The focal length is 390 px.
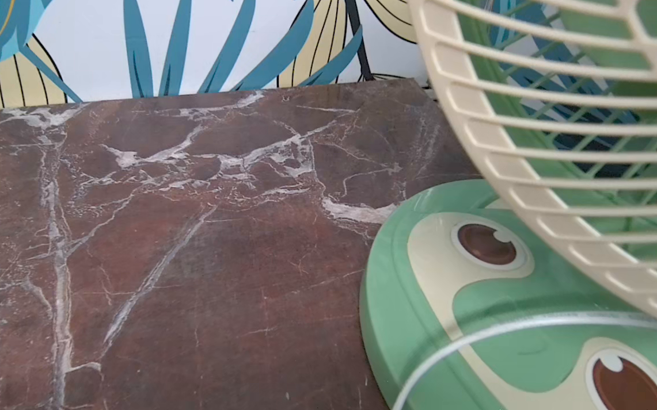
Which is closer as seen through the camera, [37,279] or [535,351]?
[535,351]

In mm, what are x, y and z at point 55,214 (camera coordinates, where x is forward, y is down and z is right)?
(262, 7, -193)

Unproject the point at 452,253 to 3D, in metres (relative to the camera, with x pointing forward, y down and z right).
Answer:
(0.229, 0.027, 0.071)

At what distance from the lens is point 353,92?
0.43 metres

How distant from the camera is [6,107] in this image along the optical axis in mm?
377

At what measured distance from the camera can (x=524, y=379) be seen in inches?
7.02

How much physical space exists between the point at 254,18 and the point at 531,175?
36.1 centimetres

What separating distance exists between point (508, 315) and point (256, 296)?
13.8cm

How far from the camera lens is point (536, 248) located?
0.23m

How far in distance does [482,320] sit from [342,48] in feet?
1.13

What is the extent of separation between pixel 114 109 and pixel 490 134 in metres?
0.36

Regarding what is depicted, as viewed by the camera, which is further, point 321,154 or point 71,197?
point 321,154

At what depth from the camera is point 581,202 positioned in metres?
0.12

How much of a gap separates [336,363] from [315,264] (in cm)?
6.5

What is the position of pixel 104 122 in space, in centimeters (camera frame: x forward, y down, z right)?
(34.7, -7.0, -20.6)

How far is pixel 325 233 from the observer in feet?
0.90

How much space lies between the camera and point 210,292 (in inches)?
9.04

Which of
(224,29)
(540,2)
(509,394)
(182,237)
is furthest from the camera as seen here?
(224,29)

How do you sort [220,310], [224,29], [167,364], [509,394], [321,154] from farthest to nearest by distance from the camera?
[224,29]
[321,154]
[220,310]
[167,364]
[509,394]

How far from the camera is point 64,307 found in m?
0.21

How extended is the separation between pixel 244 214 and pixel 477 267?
0.519 feet

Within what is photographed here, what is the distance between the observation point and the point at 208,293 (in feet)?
0.75

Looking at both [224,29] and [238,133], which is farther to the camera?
[224,29]
